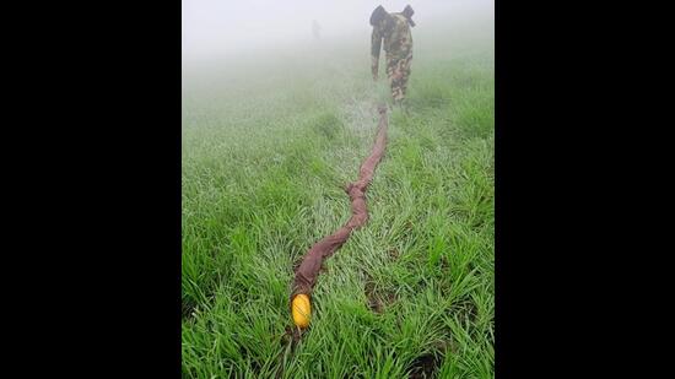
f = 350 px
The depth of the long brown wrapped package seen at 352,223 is 331.5 centimetres.
